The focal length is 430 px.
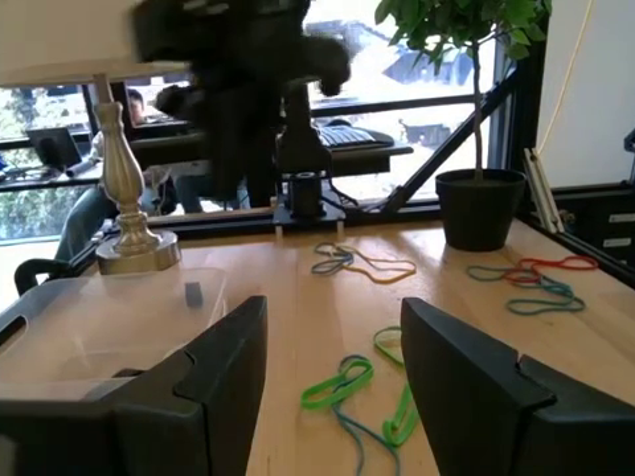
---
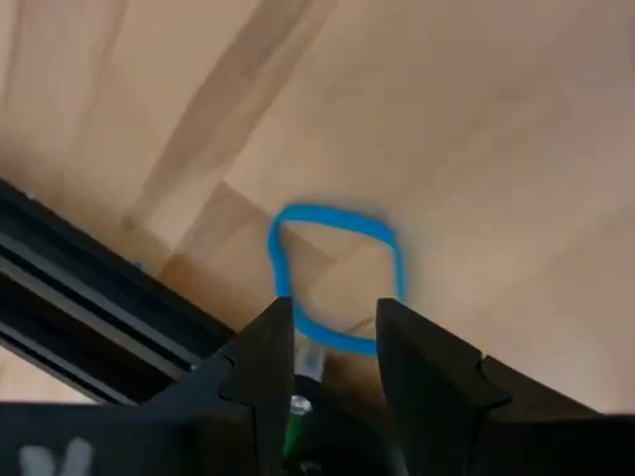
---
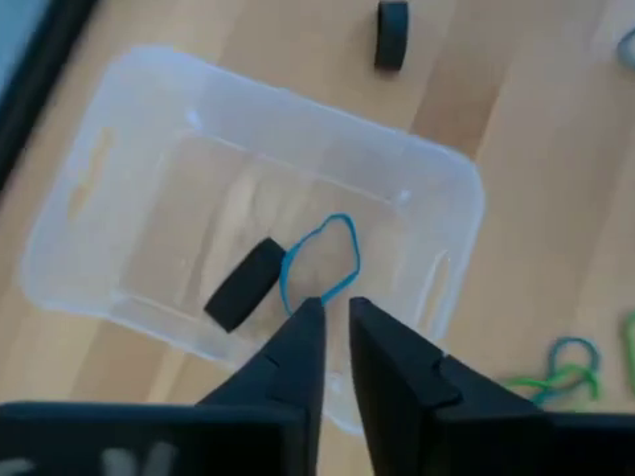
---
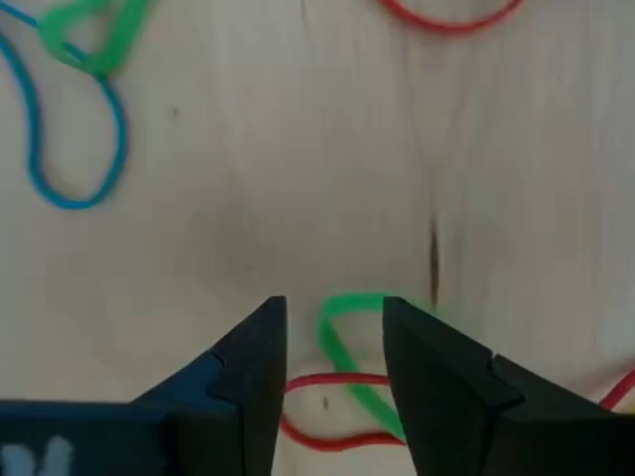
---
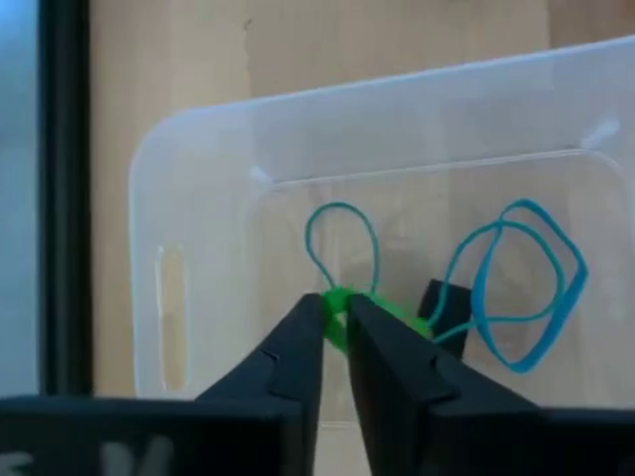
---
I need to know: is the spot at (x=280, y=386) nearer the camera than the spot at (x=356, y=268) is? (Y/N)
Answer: Y.
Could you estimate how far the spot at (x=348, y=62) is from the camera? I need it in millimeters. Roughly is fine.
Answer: 215 millimetres, roughly.
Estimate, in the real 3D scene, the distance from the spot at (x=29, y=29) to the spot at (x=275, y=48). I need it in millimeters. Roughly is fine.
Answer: Best guess: 163 millimetres.
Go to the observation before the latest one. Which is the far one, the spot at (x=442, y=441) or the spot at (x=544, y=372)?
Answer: My answer is the spot at (x=544, y=372).
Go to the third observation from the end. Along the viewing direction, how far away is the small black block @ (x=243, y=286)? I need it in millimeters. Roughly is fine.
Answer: 253 millimetres or so.
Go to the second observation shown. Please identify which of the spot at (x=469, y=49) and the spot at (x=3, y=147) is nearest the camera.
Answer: Going with the spot at (x=469, y=49).
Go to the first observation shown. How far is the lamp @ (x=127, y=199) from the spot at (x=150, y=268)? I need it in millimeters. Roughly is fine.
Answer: Just about 111 millimetres.
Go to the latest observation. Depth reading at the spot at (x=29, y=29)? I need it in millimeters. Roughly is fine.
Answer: I'd estimate 252 millimetres.
